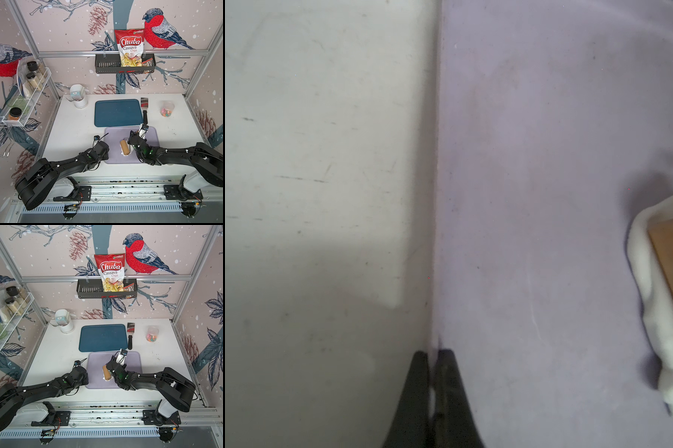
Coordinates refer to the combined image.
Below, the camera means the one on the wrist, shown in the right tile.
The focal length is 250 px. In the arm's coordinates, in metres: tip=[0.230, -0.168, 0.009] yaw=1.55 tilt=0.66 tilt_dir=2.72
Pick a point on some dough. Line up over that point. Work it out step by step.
Dough: at (648, 294)
Where the gripper would land: (428, 361)
Offset right in the picture ≈ 0.105 m
Offset up in the picture ≈ 0.019 m
Picture right, in the arm's axes = (cos(yaw), sin(yaw)) = (cos(1.55), sin(1.55)) = (0.021, 1.000)
Picture up, in the arm's axes = (-sin(yaw), cos(yaw)) = (-1.000, 0.021)
Move = offset right × picture right + offset up × picture up = 0.105 × (0.021, 1.000) + 0.019 × (-1.000, 0.021) = (-0.017, 0.105) m
Target = tip + move = (0.230, -0.168) + (-0.017, 0.105) = (0.213, -0.063) m
Length of the move = √((-0.017)² + 0.105²) = 0.106 m
Lined up already (within 0.02 m)? 0.106 ≥ 0.02, so no
